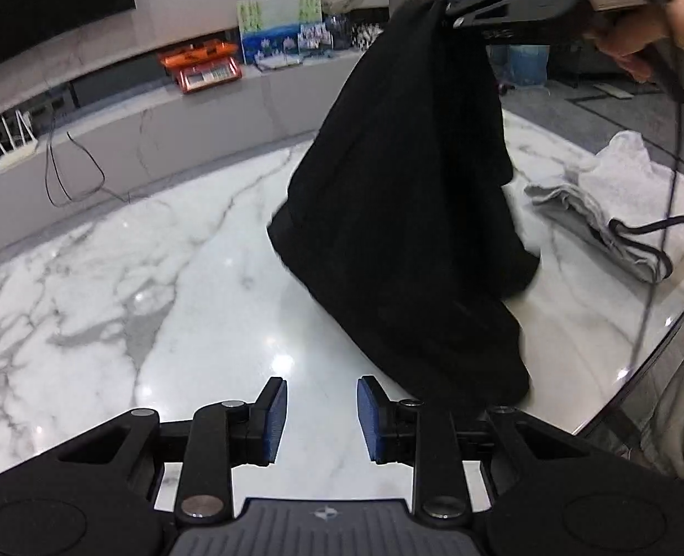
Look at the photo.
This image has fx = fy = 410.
Input: Let me know the depth of the point at (198, 112).
[A] 22.1 in [B] 34.8 in [C] 54.8 in [D] 14.0 in
Output: [C]
Input: depth from camera for the point at (28, 179)
[A] 46.7 in [B] 30.3 in [C] 72.2 in [D] 19.6 in
Output: [A]
Input: Which is closer: the point at (184, 281), the point at (9, 455)?
[A] the point at (9, 455) [B] the point at (184, 281)
Output: [A]
Input: Checking: how far is the point at (29, 232) from my camera right now?
[A] 87.9 in [B] 50.9 in
Output: [B]
Input: Distance of the point at (232, 239) from camera < 10 in?
[A] No [B] Yes
Output: [A]
Input: Is the camera more than 160 in away from the point at (600, 121)?
[A] Yes [B] No
Output: [B]
